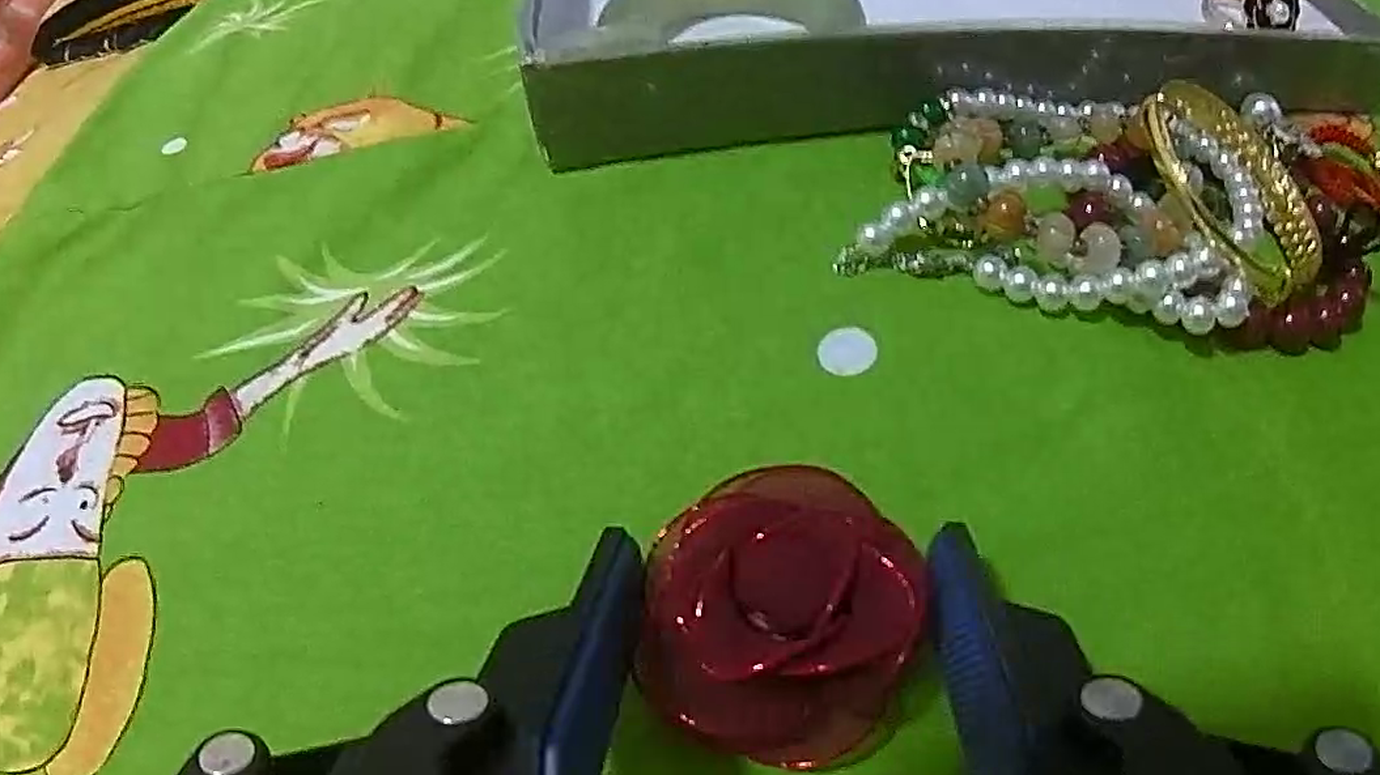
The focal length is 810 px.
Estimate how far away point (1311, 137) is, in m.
0.201
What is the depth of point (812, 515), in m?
0.111
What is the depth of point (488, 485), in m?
0.143
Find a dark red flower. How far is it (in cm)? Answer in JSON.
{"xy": [785, 597], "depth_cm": 10.5}
